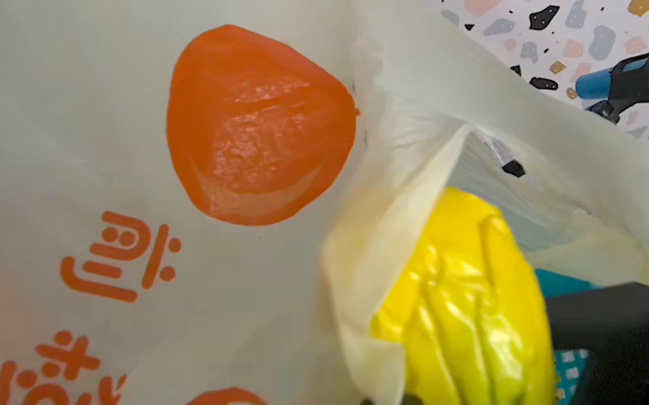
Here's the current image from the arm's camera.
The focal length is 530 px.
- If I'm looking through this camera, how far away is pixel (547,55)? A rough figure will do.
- ~67 cm.
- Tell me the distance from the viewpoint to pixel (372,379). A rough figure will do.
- ~10 cm.
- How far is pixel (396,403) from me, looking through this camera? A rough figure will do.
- ~9 cm.
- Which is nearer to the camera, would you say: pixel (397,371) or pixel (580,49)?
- Pixel (397,371).
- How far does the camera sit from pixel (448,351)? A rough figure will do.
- ~11 cm.
